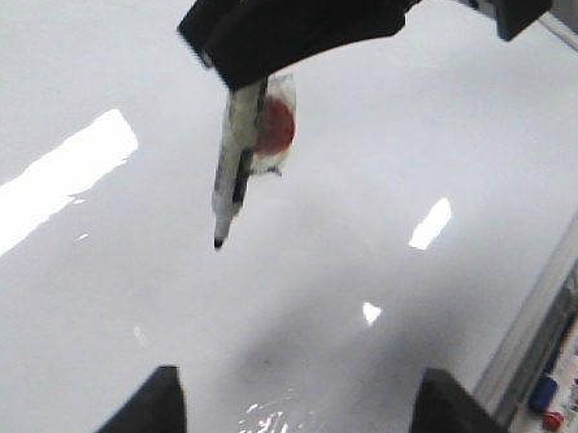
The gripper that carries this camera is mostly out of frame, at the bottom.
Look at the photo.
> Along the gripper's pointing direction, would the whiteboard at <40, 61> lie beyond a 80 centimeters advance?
Nope.
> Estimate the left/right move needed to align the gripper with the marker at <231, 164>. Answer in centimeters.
2.6 centimeters left, roughly.
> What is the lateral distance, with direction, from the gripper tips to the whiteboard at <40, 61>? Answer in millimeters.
Just about 157 millimeters left.
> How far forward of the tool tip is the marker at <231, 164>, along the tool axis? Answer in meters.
Approx. 0.157 meters.
